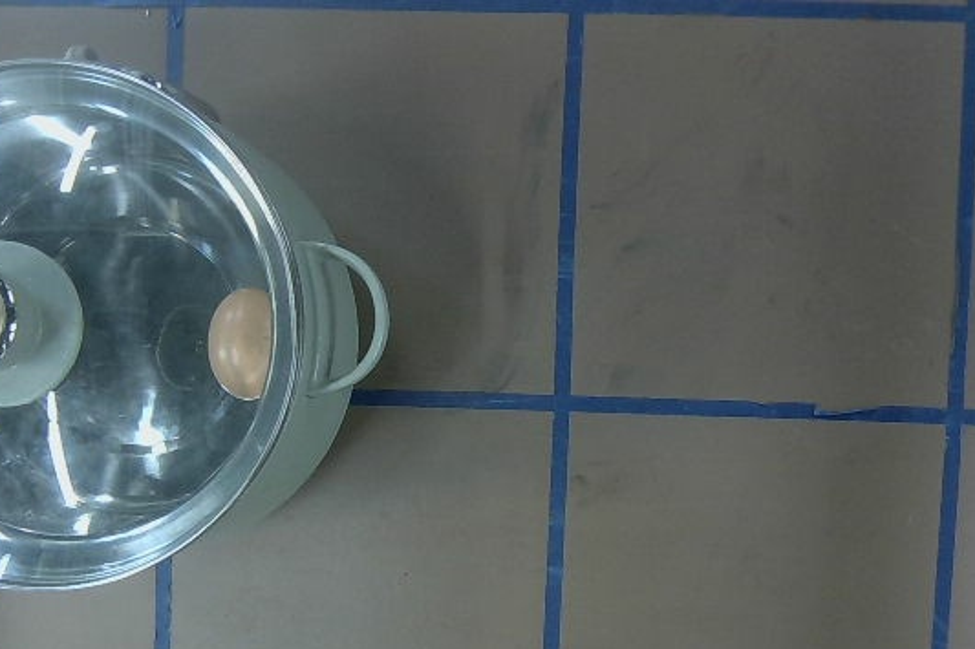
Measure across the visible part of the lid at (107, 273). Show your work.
True size ≈ 23.4 cm
Edges: (107, 68), (107, 580)
Size in pixels = 580 - 68 = 512 px
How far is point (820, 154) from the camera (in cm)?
50.2
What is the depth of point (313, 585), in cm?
52.5
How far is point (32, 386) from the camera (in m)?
0.345
